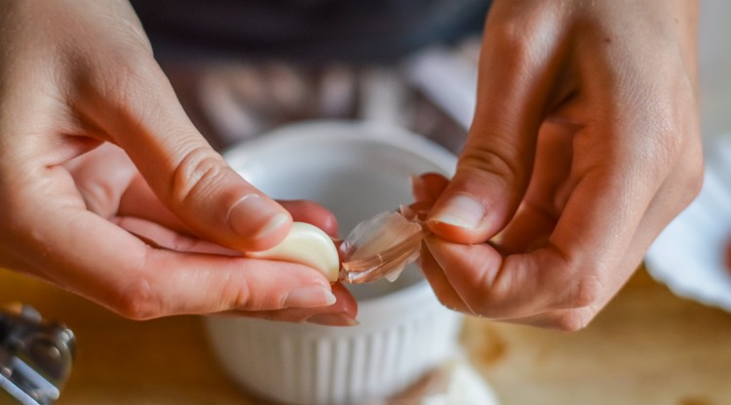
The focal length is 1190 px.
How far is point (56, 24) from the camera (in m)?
0.296
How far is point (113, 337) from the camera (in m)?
0.416
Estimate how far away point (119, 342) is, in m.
0.415
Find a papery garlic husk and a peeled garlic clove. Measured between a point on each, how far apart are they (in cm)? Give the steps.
Papery garlic husk: at (380, 248), depth ≈ 31.6 cm
Peeled garlic clove: at (305, 250), depth ≈ 30.2 cm
Gap across the image ≈ 1.9 cm
Depth gap = 31.6 − 30.2 = 1.4 cm
Total distance = √(gap across the image² + depth gap²) = √(1.9² + 1.4²) = 2.4 cm
